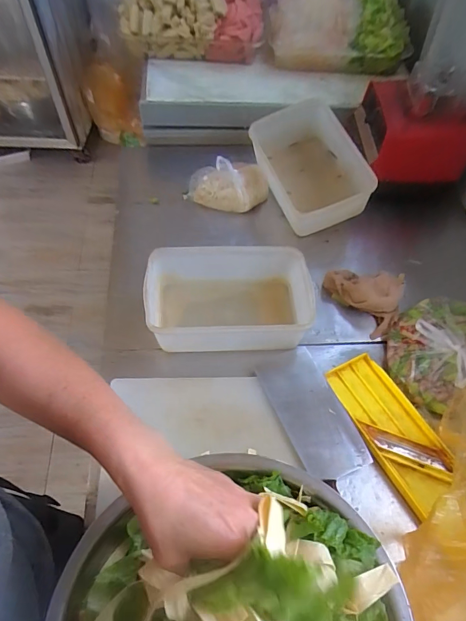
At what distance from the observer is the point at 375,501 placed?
546mm

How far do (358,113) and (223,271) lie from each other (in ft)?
1.669

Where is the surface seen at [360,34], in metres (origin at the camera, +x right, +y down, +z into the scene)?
(0.296, -0.613, 1.028)

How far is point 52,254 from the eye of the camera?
1.841m

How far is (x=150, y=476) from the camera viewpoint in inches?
10.34

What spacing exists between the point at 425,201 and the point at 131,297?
2.680ft

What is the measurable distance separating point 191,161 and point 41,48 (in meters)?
1.269

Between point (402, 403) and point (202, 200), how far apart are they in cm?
61.2

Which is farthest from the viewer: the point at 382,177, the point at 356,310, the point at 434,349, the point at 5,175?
the point at 5,175

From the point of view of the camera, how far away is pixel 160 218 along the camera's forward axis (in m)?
0.961

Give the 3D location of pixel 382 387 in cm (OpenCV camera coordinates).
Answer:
(25.6, 13.5, 64.8)

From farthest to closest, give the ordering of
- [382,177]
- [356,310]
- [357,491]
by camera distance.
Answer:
[382,177] → [356,310] → [357,491]

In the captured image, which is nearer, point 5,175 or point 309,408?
point 309,408

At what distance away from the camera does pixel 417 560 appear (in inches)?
17.16

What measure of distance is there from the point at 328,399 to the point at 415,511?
210mm

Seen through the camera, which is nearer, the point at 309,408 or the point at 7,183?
the point at 309,408

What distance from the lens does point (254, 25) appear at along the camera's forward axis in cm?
110.1

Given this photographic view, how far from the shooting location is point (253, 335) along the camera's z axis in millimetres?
652

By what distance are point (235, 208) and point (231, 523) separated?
75.5 centimetres

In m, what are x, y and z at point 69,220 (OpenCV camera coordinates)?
(-0.753, -0.389, 1.934)

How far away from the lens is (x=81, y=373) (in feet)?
1.051

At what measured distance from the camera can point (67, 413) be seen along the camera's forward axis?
0.949ft

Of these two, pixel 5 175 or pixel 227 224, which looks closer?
pixel 227 224
